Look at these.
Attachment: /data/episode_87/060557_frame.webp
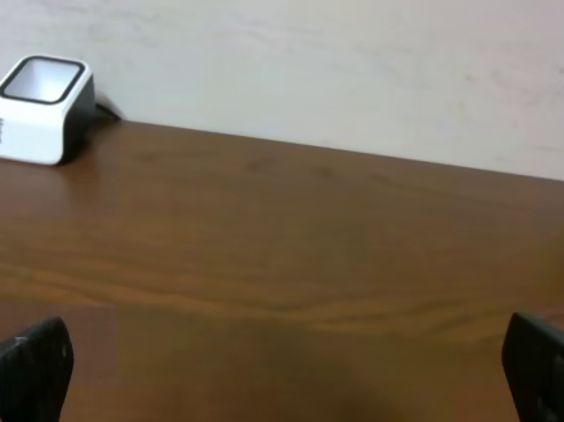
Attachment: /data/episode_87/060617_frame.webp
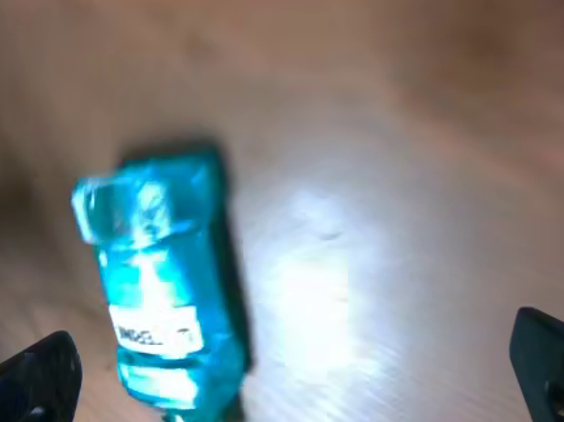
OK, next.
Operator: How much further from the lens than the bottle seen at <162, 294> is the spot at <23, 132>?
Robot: 2.1 inches.
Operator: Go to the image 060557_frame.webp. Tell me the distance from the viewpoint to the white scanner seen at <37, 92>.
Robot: 17.9 inches.
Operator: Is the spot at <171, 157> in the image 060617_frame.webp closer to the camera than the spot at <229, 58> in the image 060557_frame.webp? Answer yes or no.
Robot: Yes.
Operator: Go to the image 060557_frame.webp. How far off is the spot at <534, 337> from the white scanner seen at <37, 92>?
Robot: 20.1 inches.
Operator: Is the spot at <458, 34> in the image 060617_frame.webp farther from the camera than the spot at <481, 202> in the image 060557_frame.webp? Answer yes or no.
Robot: No.
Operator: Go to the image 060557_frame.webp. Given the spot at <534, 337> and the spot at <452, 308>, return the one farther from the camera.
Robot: The spot at <452, 308>.
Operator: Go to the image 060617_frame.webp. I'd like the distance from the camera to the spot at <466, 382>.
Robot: 7.7 inches.
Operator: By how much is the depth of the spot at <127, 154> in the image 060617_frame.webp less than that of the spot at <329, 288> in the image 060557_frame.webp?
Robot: 4.5 inches.
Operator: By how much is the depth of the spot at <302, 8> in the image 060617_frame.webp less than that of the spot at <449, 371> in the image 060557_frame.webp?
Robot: 4.5 inches.
